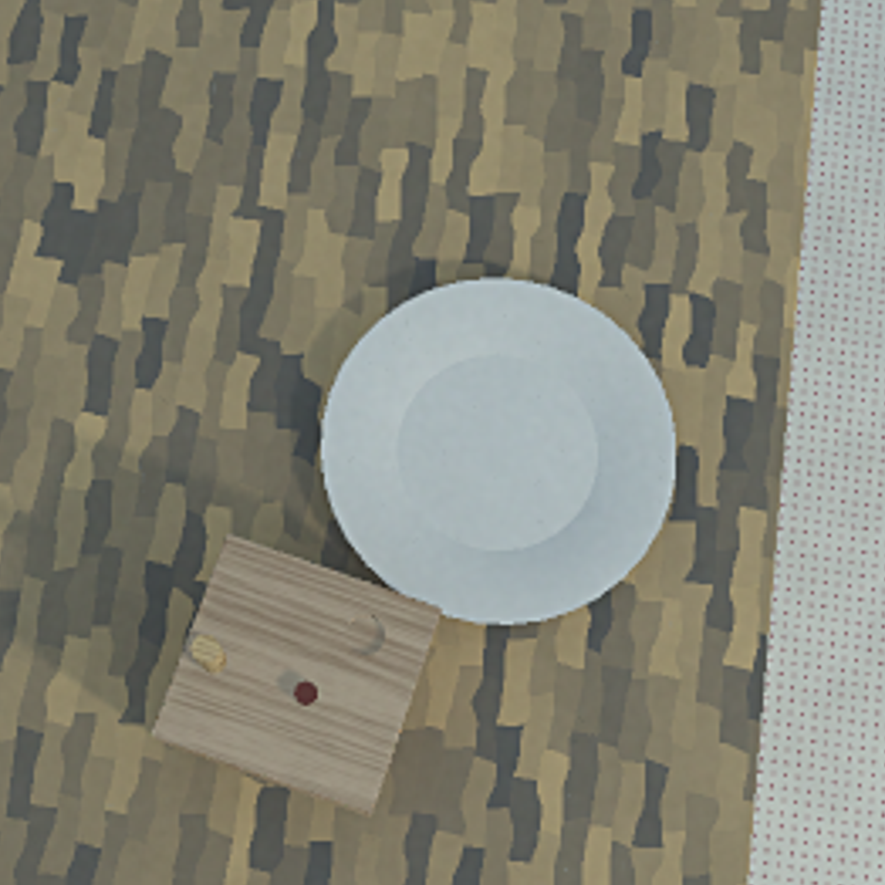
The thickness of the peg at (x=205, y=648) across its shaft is 1.4 cm.
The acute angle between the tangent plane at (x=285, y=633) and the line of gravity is 90°.
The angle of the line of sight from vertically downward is 15°.
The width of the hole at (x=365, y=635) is 2.2 cm.
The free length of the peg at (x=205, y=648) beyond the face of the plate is 5.4 cm.
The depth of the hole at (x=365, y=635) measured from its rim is 0.4 cm.
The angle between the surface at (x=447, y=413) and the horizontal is 0°.
